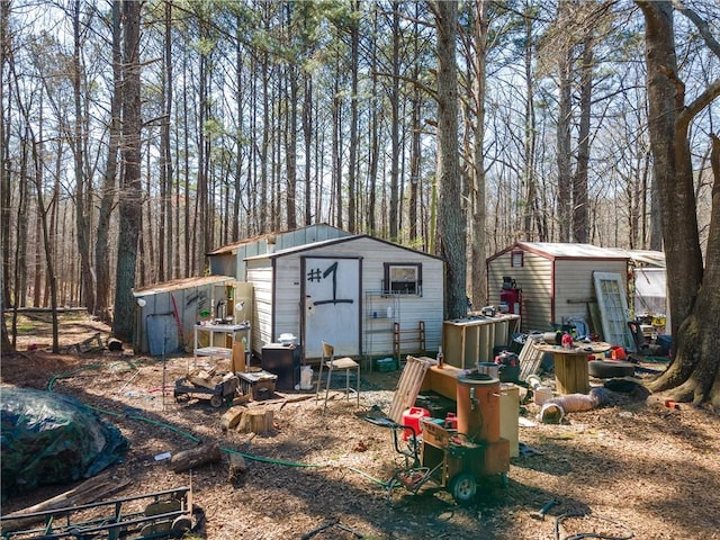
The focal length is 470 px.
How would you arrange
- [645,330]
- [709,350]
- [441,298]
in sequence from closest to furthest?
[709,350], [441,298], [645,330]

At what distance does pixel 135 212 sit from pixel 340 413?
8488 mm

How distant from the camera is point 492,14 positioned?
44.7 ft

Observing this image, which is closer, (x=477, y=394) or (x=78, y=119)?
(x=477, y=394)

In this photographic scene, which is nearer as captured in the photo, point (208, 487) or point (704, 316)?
point (208, 487)

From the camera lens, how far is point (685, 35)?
7.61 m

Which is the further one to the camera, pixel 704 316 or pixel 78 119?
pixel 78 119

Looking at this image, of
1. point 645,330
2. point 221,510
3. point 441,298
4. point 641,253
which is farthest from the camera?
point 641,253

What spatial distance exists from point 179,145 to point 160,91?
13.4 feet

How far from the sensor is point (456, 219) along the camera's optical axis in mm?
10547

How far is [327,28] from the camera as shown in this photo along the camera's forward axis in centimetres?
1650

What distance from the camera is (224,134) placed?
2038cm

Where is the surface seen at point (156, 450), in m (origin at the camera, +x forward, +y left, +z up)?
(4.85, 2.11, -1.88)

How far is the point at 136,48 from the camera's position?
39.0 feet

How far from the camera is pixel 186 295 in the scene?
11.2m

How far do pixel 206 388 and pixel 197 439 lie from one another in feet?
4.66

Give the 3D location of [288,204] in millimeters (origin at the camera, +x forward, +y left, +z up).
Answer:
(20531, 3146, 2898)

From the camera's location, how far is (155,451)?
15.8 feet

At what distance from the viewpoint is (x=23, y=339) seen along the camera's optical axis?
11.6 metres

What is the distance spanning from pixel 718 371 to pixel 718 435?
120 centimetres

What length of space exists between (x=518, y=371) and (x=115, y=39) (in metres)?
13.0

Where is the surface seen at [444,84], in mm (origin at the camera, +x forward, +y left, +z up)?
(10266, -1870, 4075)

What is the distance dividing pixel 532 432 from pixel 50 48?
40.7 feet
